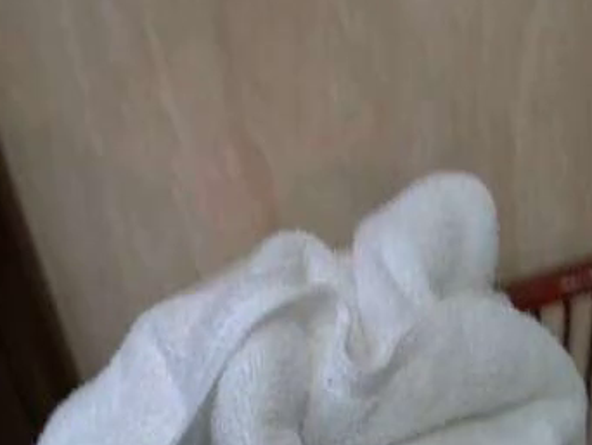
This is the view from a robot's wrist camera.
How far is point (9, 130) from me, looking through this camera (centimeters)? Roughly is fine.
about 32cm
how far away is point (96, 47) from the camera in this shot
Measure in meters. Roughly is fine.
about 0.31m
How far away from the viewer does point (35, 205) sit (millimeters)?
about 339mm
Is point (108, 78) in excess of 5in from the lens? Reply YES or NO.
YES
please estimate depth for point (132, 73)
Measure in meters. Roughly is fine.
about 0.32m
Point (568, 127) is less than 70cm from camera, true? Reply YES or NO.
YES
